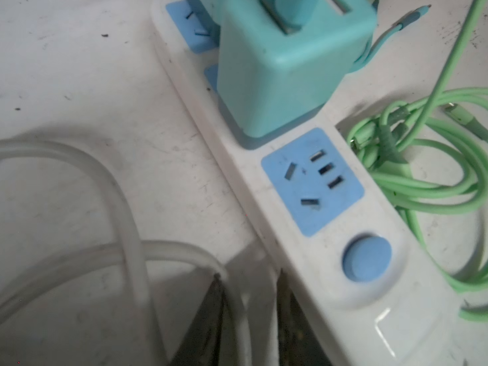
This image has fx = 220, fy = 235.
Prompt: To give the round blue button at 366,257 more sideways clearance from the turquoise cube chargers, which way should the round blue button at 366,257 be slid in the image, left or right?
(A) left
(B) right
Response: B

Prompt: If the round blue button at 366,257 is handed over to where the turquoise cube chargers sits, which way does it travel in the image, left or right?
(A) left
(B) right
Response: A

Prompt: Which of the turquoise cube chargers or the round blue button at 366,257 sits with a smaller gap to the image's lower border?
(A) the round blue button
(B) the turquoise cube chargers
Response: A

